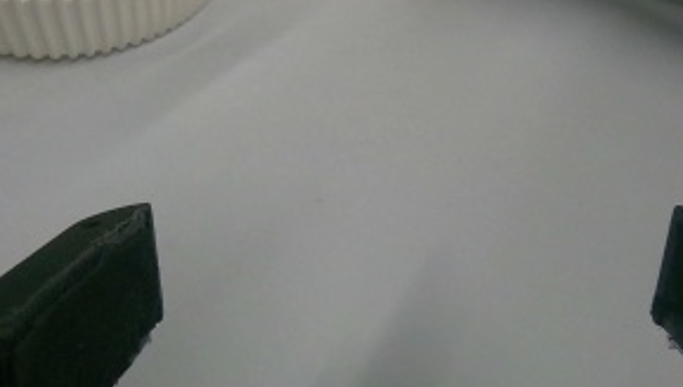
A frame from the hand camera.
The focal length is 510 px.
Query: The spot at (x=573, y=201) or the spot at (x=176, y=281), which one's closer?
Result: the spot at (x=176, y=281)
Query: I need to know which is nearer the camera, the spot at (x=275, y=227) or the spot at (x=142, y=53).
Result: the spot at (x=275, y=227)
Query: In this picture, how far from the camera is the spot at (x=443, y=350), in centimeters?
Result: approx. 17.4 cm
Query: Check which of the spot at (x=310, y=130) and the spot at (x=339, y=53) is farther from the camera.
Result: the spot at (x=339, y=53)
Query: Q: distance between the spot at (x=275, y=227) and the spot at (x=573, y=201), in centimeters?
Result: approx. 13.7 cm
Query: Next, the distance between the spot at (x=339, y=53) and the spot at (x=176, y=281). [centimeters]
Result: approx. 16.1 cm
